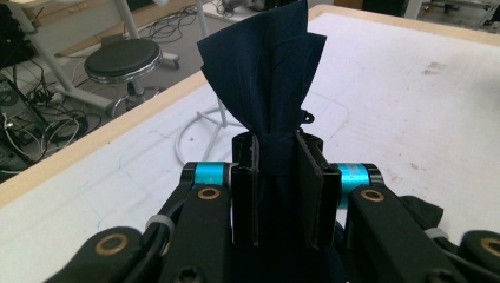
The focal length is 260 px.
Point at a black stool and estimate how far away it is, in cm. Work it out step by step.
Location: (125, 59)
Edges: (105, 83), (161, 55)
Span in the image = √((161 - 105)² + (83 - 55)²) = 63 px
True span ≈ 25.0 cm
Distance from the camera = focal length · true span / span in the image = 260 · 25.0 / 63 = 103.2 cm
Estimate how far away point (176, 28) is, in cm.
237.6
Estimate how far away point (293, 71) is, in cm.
8.8
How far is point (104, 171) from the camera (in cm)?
33.1
